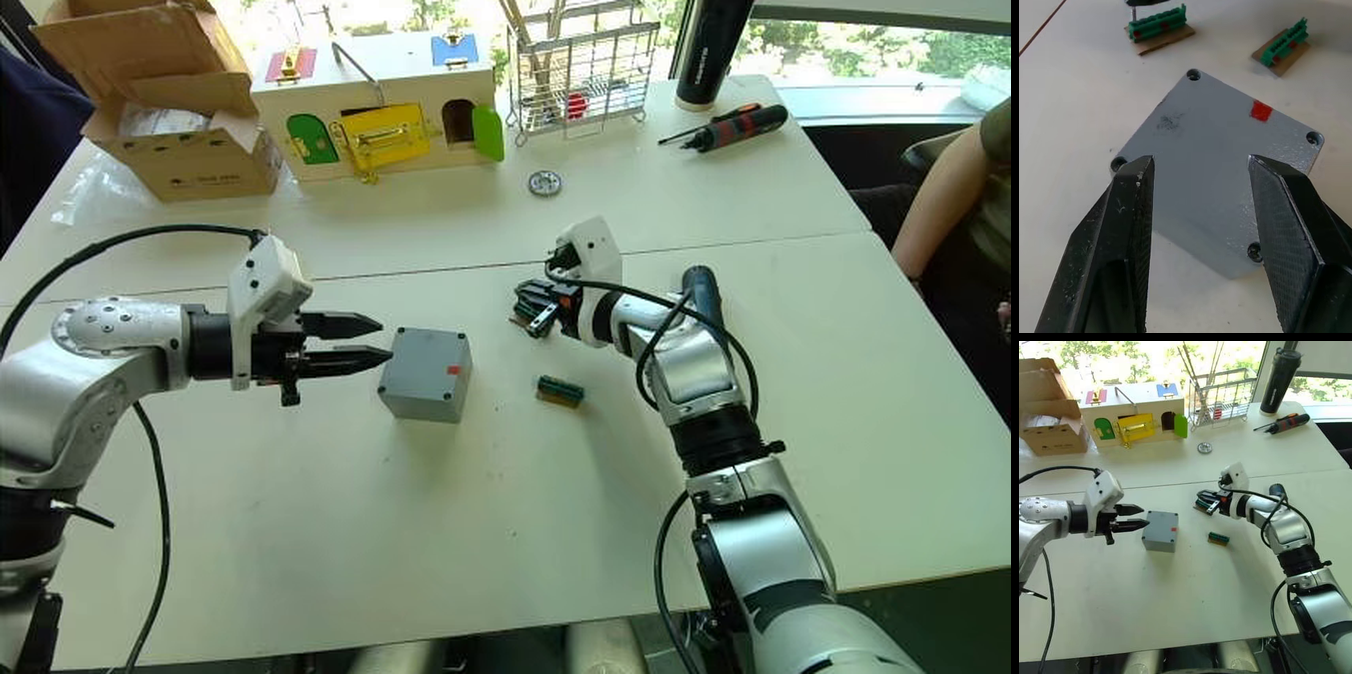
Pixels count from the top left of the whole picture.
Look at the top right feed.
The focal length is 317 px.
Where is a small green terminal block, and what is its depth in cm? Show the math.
Pixel: (1160, 24)
Opposite edges: (1128, 33), (1185, 14)
Size in the image = √((1185 − 1128)² + (33 − 14)²) = 60 px
Real size ≈ 4.6 cm
Distance = focal length × real size ÷ size in the image = 317 × 4.6 ÷ 60 = 24.3 cm
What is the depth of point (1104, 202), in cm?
7.1
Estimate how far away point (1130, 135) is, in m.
0.197
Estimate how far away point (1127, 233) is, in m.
0.062
